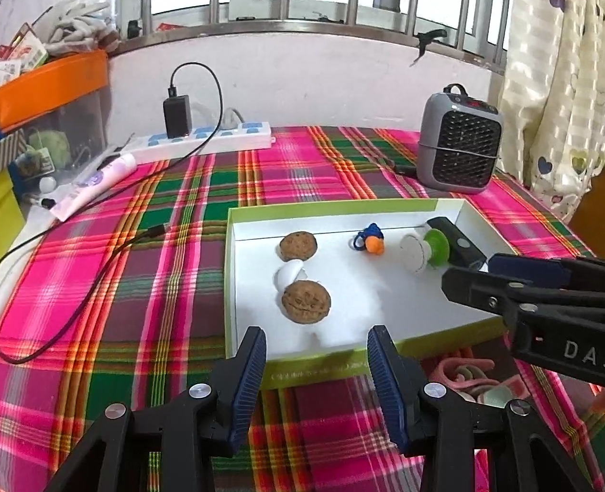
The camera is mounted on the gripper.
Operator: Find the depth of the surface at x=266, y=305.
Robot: Estimated at 8.1 inches.
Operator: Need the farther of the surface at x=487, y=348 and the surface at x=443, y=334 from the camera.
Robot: Looks like the surface at x=487, y=348.
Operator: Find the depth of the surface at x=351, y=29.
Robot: That's 18.7 inches.
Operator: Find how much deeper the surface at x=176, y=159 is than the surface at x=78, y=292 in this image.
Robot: About 8.3 inches further away.
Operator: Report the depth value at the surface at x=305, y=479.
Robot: Close to 4.6 inches.
